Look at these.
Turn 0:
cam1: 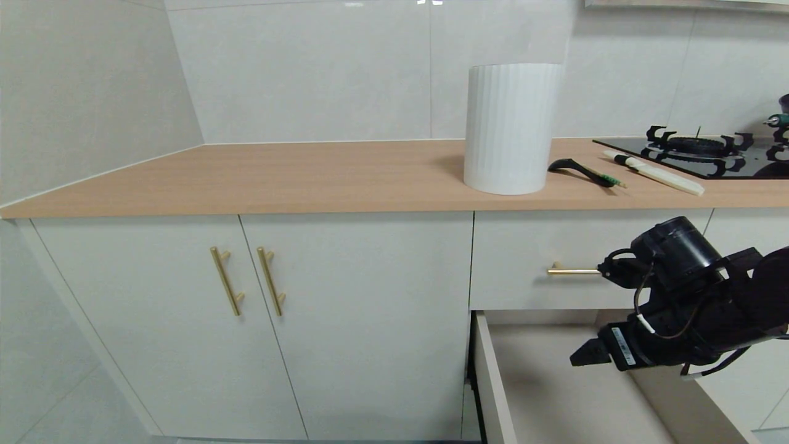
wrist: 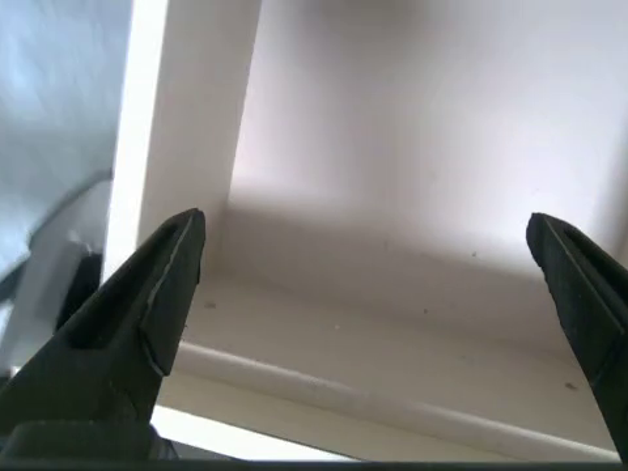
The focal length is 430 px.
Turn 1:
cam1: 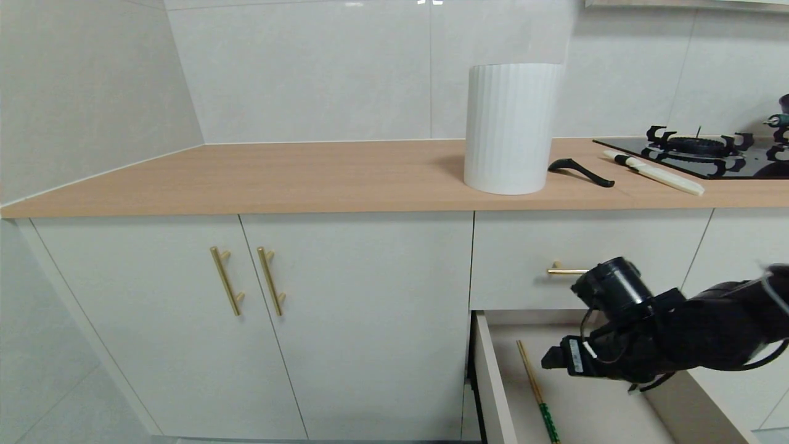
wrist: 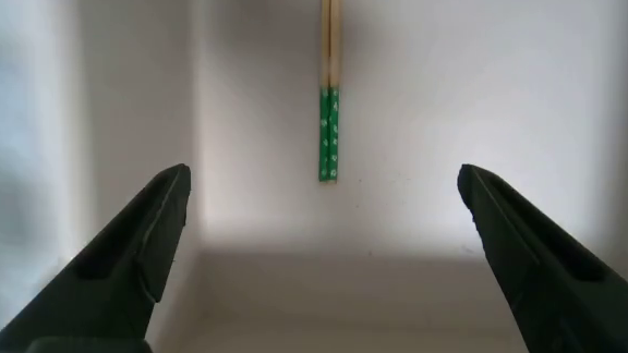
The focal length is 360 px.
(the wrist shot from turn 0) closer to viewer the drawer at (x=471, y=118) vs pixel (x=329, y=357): Pixel (x=329, y=357).
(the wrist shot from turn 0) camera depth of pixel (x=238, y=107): 35.8 cm.
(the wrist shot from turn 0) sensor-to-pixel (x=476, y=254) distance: 35.4 cm.
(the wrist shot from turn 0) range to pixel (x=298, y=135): 36.3 cm.
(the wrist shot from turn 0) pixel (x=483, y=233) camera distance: 35.1 cm.
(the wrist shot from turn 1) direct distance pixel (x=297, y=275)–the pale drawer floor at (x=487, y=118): 20.2 cm.
